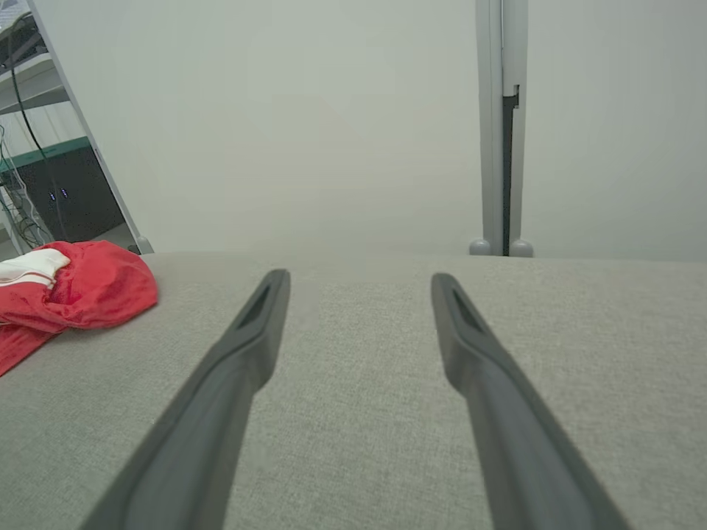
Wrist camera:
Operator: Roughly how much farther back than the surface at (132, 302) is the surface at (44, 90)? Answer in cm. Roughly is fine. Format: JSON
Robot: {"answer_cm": 71}
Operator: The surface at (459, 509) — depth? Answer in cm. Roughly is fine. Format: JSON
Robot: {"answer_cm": 17}
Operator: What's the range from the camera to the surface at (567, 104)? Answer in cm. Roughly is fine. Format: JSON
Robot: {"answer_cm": 50}
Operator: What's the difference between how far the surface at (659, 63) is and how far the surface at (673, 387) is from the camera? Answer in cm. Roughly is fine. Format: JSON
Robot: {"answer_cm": 24}
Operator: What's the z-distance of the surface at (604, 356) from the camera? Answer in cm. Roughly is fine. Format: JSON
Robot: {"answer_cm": 23}
